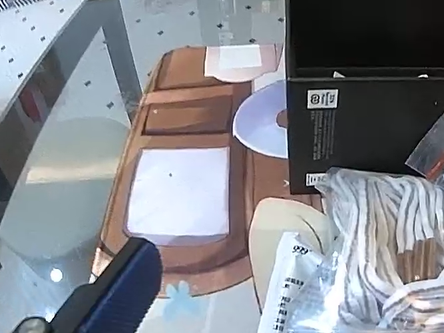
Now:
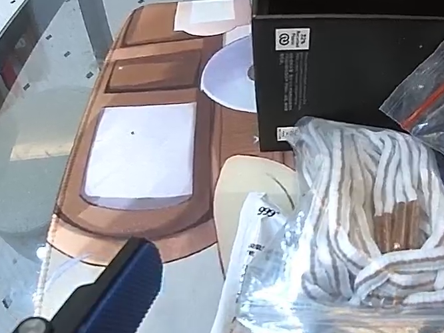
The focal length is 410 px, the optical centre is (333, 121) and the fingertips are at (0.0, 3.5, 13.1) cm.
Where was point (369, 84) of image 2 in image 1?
[392, 138]
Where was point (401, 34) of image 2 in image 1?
[419, 94]
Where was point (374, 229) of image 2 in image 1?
[397, 265]
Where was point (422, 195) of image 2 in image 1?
[438, 233]
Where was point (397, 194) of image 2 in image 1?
[416, 233]
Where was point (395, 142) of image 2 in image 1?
[413, 187]
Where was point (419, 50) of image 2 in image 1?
[435, 107]
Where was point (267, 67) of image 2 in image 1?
[299, 123]
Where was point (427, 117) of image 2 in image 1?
out of view
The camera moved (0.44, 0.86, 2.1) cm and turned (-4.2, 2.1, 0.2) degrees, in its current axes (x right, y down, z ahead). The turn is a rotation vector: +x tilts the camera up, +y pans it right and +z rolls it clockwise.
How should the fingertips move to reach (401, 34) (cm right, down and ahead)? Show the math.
Same point in image 1: (419, 94)
Lens distortion: small
Without the rotation = (419, 94) rotated by (4.2, -2.1, -0.2) degrees = (404, 64)
Shift in y = 64 - 34 = 30 px
Pixels from centre = 64 - 121 = -57 px
Depth = (focal length * move down - pixels from centre * move ahead) / shift = (410 * 0.86 - (-57) * 2.1) / 30 = (352.6 - (-119.7)) / 30 = 472.3 / 30 = 15.7 cm
Right of the camera = (x - centre x) * depth / focal length = (401 - 333) * 15.7 / 410 = 2.6 cm
Down from the camera = (y - centre y) * depth / focal length = (34 - 121) * 15.7 / 410 = -3.3 cm
Offset = (right, down, depth) - fingertips = (2.6, -3.3, 15.7) - (0.0, 3.5, 13.1) = (2.6, -6.8, 2.6) cm
Would the fingertips close on that exact spot? no
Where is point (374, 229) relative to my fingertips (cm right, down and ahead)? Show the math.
Same point in image 1: (397, 265)
Lens distortion: small
Without the rotation = (397, 265) rotated by (4.2, -2.1, -0.2) degrees = (381, 231)
Shift in x = 381 - 374 = 7 px, too small to triangulate
Depth by eye: about 11.8 cm
Right of the camera = (x - centre x) * depth / focal length = (374 - 333) * 11.8 / 410 = 1.2 cm
Down from the camera = (y - centre y) * depth / focal length = (229 - 121) * 11.8 / 410 = 3.1 cm
Offset = (right, down, depth) - fingertips = (1.2, 3.1, 11.8) - (0.0, 3.5, 13.1) = (1.2, -0.4, -1.3) cm
Would the fingertips close on that exact spot? yes
